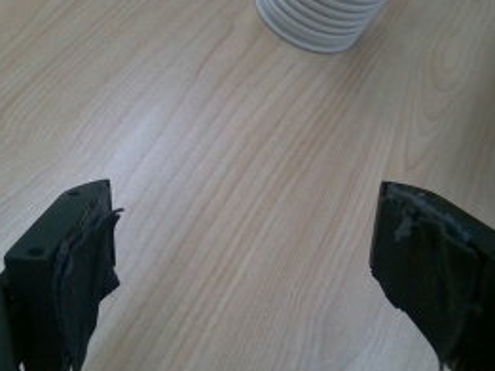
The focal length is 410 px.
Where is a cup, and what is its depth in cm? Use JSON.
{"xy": [319, 8], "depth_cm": 22.6}
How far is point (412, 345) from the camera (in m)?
0.18
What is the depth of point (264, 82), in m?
0.23
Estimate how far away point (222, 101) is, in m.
0.22
